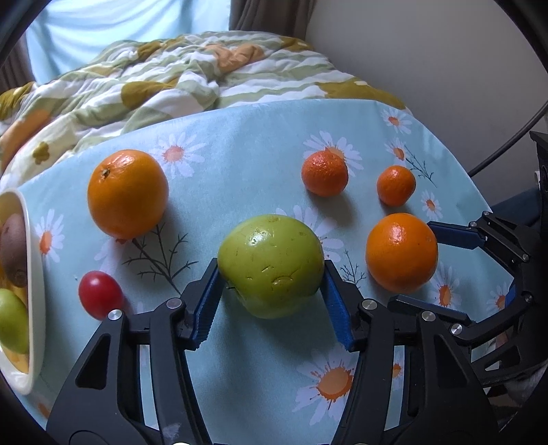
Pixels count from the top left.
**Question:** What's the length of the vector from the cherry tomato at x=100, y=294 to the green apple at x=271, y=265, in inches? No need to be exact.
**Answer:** I get 4 inches.

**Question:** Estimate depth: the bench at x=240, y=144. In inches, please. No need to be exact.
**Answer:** About 7 inches.

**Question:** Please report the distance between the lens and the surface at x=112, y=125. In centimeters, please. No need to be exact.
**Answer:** 40 centimeters from the camera.

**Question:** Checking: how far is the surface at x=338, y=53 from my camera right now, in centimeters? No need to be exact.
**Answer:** 80 centimeters.

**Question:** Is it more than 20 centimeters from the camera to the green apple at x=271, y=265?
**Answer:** No

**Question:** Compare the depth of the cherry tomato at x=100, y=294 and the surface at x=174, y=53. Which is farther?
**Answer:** The surface at x=174, y=53 is the farther one.

